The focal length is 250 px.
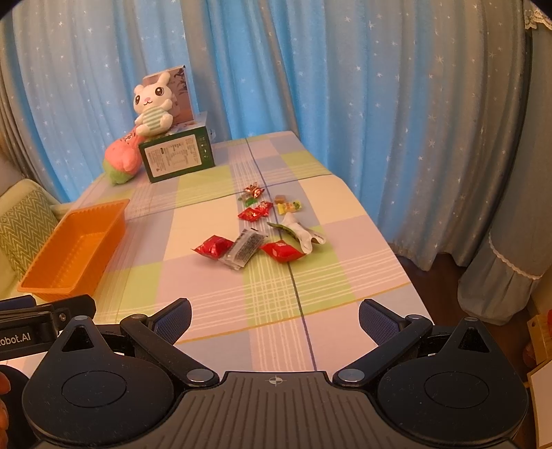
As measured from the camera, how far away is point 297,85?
0.822m

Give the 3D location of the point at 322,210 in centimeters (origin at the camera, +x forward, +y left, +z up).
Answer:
(49.7, -9.1, 5.4)

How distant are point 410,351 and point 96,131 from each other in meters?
1.394

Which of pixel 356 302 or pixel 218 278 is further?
pixel 218 278

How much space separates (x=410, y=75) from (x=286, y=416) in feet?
3.475

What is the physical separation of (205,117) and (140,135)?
21.0cm

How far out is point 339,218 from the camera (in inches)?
18.59

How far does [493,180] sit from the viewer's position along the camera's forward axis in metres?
0.852

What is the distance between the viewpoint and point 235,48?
756 millimetres

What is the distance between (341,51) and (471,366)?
975 mm

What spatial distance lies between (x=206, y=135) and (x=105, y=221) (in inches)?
13.75

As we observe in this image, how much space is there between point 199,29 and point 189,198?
609mm

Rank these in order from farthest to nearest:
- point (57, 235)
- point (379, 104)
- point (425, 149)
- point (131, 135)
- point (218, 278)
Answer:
1. point (425, 149)
2. point (379, 104)
3. point (131, 135)
4. point (57, 235)
5. point (218, 278)

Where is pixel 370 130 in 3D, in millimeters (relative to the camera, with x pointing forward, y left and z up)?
(907, -376, 428)

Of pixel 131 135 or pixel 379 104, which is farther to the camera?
pixel 379 104

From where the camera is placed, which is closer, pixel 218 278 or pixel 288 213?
pixel 218 278

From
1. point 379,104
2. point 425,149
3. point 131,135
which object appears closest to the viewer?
point 131,135

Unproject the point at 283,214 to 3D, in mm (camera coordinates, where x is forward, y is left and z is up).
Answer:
(500, -17, 47)

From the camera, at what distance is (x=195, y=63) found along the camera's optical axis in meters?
0.719

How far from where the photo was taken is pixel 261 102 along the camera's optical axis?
0.915 m

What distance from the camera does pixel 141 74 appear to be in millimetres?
802

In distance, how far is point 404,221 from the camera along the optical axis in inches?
47.73

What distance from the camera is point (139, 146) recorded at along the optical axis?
24.40 inches
